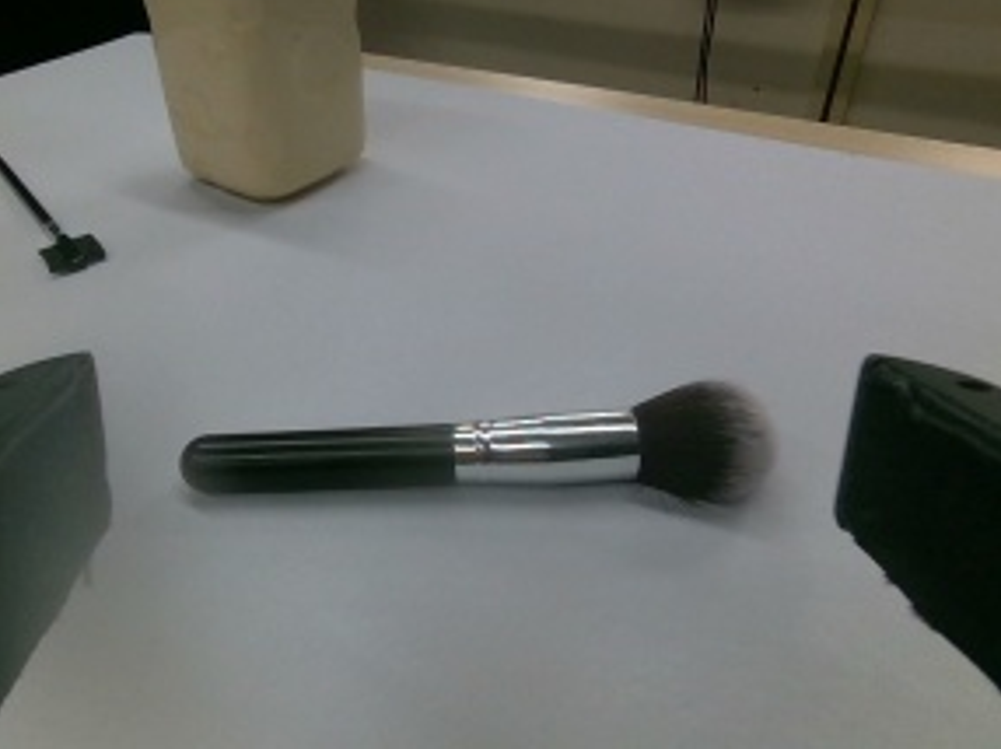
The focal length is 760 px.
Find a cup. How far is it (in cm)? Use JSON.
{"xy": [250, 1], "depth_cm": 32.1}
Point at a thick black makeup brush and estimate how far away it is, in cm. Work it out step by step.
Location: (684, 442)
Endpoints: (190, 442), (768, 442)
Size in pixels = 768 - 190 = 578 px
Actual size ~ 15.8 cm
Depth = focal length * actual size / size in pixels = 760 * 15.8 / 578 = 20.8 cm
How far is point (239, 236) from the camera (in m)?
0.354
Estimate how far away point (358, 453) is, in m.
0.214
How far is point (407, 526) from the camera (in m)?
0.208
